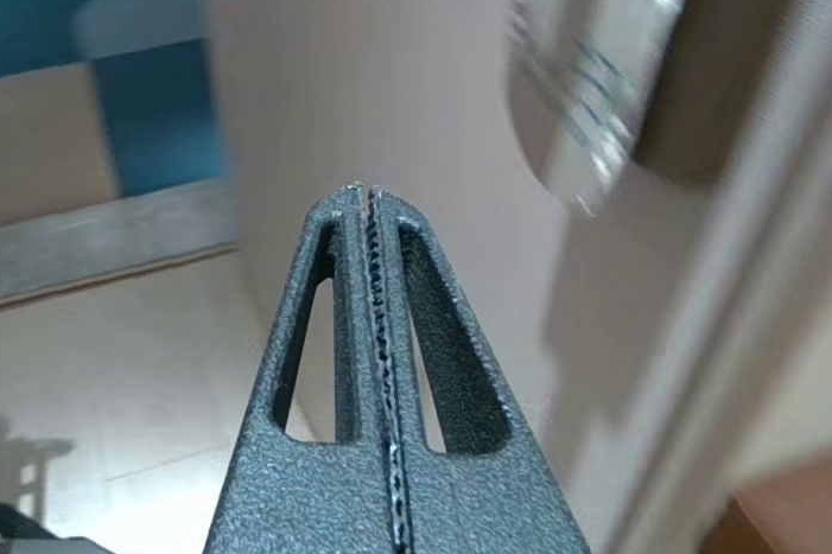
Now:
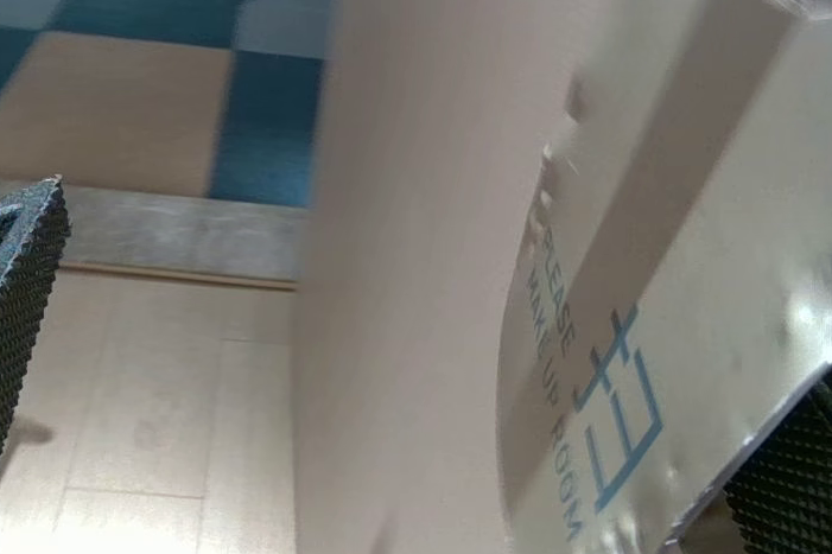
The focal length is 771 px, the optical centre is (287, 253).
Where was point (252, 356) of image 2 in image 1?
[220, 316]
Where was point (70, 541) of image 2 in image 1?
[129, 521]
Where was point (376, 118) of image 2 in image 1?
[293, 59]
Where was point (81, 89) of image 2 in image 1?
out of view
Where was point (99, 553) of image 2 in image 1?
[158, 520]
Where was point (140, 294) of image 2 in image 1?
[98, 300]
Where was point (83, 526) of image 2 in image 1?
[135, 505]
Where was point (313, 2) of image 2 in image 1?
out of view
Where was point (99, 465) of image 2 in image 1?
[126, 452]
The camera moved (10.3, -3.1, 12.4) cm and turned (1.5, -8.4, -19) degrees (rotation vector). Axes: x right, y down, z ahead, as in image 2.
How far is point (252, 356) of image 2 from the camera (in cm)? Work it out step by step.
Match in image 1: (220, 316)
Lens distortion: small
Corrected for the turn = (220, 316) rotated by (-1.5, 8.4, 19) degrees = (311, 329)
Shift in x = 311 − 252 = 59 px
Pixels from centre = 311 − 287 = 24 px
Depth = (focal length × move right − pixels from centre × move ahead) / shift = (771 × 10.3 − 24 × 12.4) / 59 = (7941.3 − 297.6) / 59 = 7643.7 / 59 = 129.6 cm
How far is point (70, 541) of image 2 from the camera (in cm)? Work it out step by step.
Match in image 1: (129, 521)
Lens distortion: small
Corrected for the turn = (129, 521) rotated by (-1.5, 8.4, 19) degrees = (161, 489)
Shift in x = 161 − 70 = 91 px
Pixels from centre = 161 − 287 = -126 px
Depth = (focal length × move right − pixels from centre × move ahead) / shift = (771 × 10.3 − (-126) × 12.4) / 91 = (7941.3 − (-1562.4)) / 91 = 9503.7 / 91 = 104.4 cm
